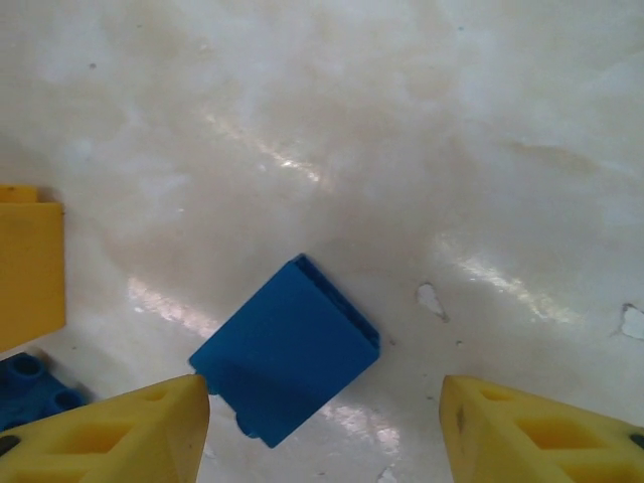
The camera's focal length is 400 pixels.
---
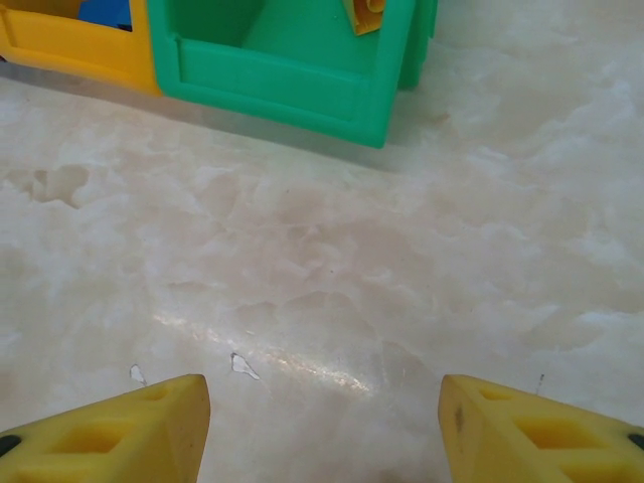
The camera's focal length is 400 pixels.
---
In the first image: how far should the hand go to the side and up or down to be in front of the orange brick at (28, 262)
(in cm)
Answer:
Aligning the claw with the orange brick at (28, 262) in the gripper frame takes 7.9 centimeters to the left and 2.3 centimeters up.
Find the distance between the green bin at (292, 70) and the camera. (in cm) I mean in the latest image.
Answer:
The distance between the lens and the green bin at (292, 70) is 17.2 centimeters.
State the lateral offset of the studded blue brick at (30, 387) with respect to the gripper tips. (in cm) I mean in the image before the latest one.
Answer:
Measured left/right from the fingertips, the studded blue brick at (30, 387) sits 8.5 centimeters to the left.
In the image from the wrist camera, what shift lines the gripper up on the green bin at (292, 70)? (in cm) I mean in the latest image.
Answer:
The gripper is lined up with the green bin at (292, 70) once it moves 1.3 centimeters to the left and 6.6 centimeters up.
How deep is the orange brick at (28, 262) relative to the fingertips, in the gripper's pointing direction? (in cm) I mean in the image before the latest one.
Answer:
Along the tool axis, the orange brick at (28, 262) sits beyond the tool tip by 2.4 centimeters.
